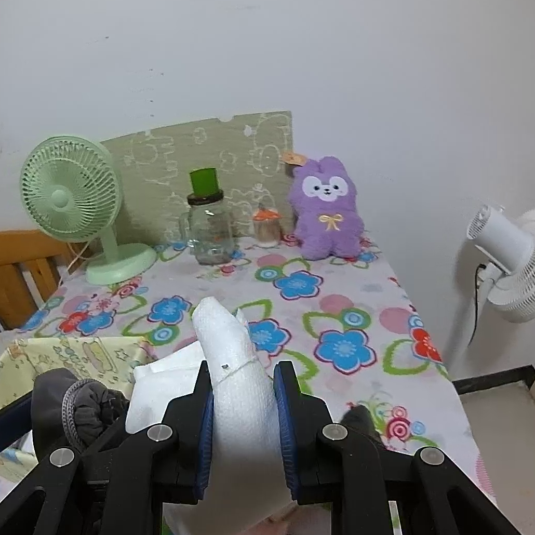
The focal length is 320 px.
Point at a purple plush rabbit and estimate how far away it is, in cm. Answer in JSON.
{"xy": [329, 210], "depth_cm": 58.7}
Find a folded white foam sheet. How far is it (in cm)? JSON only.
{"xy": [238, 402], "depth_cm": 9.5}
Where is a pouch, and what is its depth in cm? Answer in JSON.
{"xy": [77, 402], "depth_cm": 12.8}
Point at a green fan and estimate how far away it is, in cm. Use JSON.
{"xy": [71, 195], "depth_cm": 49.4}
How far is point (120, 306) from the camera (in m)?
0.556
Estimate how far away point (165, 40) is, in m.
0.526
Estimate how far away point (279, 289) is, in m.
0.537
